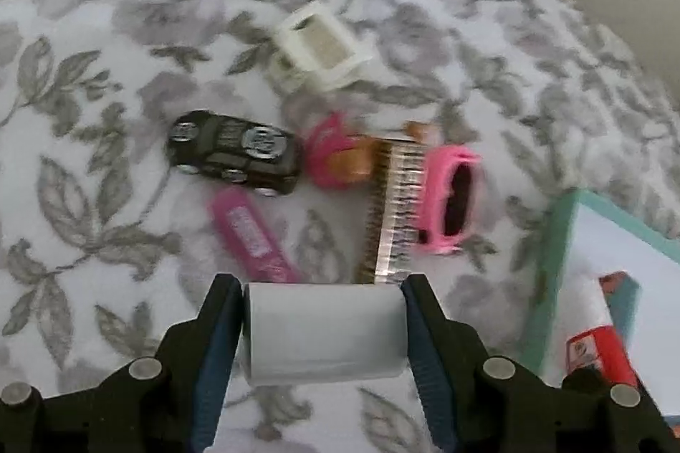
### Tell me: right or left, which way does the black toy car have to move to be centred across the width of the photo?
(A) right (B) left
(A)

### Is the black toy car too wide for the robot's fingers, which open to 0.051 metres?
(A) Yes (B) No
(B)

